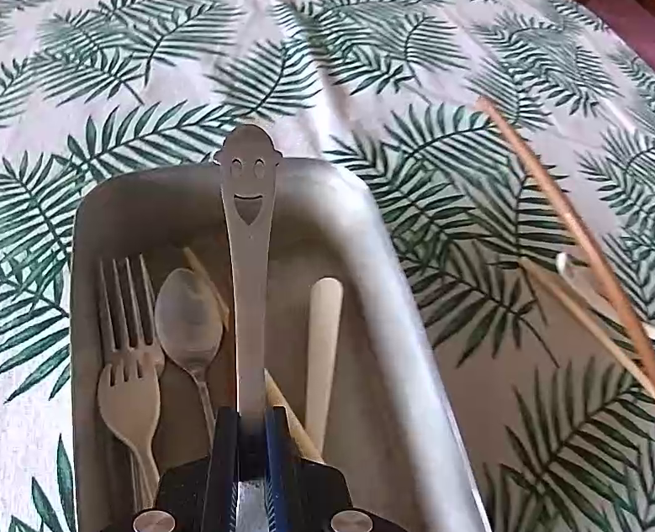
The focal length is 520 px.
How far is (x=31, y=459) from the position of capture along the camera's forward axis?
0.572 feet

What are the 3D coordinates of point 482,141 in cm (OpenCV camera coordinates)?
(11.3, -8.9, 35.4)

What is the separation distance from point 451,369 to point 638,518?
132 millimetres

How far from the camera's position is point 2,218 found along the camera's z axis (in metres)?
0.24

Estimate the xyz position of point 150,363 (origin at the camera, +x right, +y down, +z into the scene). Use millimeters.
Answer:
(-71, 40, 198)

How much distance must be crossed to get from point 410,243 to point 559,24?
0.48m

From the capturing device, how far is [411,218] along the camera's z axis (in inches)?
11.54

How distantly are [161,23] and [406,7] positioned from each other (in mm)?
243

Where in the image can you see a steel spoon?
(249, 244)

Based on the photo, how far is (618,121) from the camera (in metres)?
0.43

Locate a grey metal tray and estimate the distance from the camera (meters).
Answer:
(413, 354), 0.187 meters

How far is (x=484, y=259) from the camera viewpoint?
0.28 metres

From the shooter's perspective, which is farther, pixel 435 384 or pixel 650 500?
pixel 650 500

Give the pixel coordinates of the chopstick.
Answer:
(600, 265)

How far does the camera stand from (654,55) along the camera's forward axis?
2.775ft

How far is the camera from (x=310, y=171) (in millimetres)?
224

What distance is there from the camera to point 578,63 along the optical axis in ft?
1.61

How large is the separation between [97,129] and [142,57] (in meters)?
0.09

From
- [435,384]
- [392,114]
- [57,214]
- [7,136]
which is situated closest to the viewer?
[435,384]

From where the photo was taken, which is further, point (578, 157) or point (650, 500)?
point (578, 157)

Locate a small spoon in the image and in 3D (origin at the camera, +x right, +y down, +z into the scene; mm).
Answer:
[190,320], at (-58, 23, 215)

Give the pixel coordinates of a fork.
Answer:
[127, 312]
